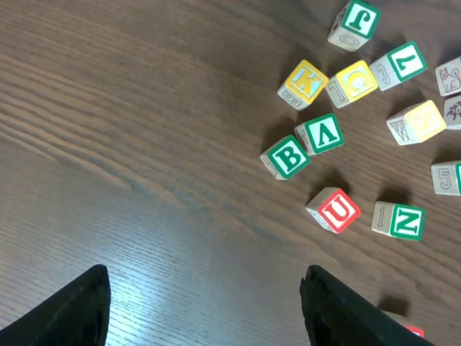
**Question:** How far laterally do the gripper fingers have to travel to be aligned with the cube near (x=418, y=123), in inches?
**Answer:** For the cube near (x=418, y=123): 7.7 in to the right.

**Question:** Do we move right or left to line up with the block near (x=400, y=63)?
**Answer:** Confirmed: right.

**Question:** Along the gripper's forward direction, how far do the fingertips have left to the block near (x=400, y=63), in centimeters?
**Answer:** Estimated 22.6 cm.

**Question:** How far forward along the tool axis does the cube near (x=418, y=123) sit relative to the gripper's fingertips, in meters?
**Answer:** 0.203 m more.

